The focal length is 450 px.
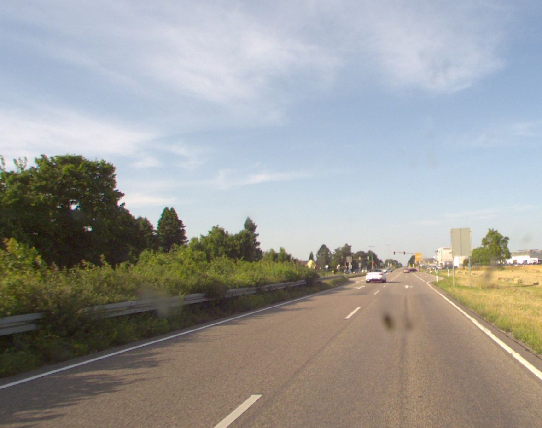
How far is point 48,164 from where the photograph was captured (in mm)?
41278

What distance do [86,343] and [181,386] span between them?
4.35 metres

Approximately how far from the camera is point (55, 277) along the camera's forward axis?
1024 centimetres

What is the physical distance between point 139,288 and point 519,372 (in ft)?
32.0

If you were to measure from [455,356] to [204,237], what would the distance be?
7266 centimetres

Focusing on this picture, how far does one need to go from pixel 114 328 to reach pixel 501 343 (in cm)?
820

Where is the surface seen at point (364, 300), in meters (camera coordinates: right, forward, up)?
(4.26, 19.75, -3.87)

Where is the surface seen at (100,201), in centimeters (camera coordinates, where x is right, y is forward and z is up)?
(-1218, 3990, 65)

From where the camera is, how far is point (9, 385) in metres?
7.09

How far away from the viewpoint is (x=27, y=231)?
37116mm

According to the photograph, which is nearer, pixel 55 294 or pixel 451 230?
pixel 55 294

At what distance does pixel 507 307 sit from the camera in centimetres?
1415

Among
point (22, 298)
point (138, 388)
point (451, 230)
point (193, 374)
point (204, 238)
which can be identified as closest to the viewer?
point (138, 388)

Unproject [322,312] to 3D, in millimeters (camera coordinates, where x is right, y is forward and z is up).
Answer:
(1800, 15170, -3326)

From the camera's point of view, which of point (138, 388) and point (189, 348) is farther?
point (189, 348)

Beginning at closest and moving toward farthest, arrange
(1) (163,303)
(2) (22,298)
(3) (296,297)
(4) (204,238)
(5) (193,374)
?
(5) (193,374)
(2) (22,298)
(1) (163,303)
(3) (296,297)
(4) (204,238)

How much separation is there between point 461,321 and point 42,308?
30.1 feet

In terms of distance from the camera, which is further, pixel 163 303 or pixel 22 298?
pixel 163 303

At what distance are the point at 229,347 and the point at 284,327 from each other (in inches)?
112

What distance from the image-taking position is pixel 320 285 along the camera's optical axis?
3204 centimetres

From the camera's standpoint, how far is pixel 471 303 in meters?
15.6

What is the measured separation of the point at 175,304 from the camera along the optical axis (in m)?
13.5

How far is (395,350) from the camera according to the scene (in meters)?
7.68
